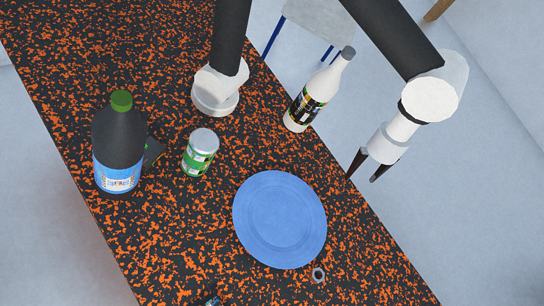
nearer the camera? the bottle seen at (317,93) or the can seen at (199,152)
the can

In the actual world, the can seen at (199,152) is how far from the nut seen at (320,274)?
403 mm

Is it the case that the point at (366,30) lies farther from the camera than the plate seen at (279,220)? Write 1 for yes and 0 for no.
0

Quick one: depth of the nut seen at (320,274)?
854 mm

